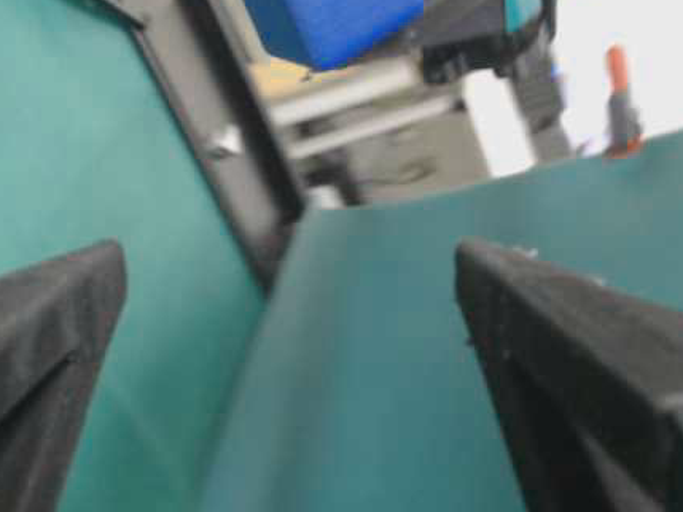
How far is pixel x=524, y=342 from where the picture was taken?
127 mm.
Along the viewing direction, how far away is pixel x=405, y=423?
705 mm.
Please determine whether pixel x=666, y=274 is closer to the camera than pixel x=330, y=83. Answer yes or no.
Yes.
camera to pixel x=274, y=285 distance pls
888 mm.
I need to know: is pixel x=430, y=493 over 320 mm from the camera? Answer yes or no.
Yes.
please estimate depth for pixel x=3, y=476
123 mm.
